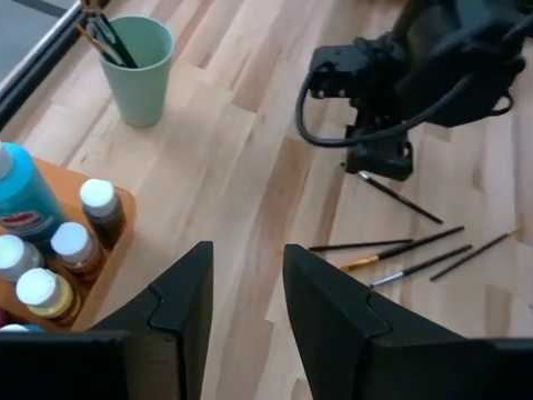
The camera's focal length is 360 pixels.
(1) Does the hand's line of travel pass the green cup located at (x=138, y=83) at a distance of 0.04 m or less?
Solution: No.
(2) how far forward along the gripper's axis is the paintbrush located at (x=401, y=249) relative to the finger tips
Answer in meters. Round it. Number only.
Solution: 0.27
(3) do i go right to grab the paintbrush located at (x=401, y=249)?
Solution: Yes.
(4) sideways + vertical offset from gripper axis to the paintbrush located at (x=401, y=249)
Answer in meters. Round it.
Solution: right by 0.20, down by 0.13
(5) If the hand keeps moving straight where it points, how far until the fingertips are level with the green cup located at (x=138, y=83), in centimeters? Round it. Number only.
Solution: 30
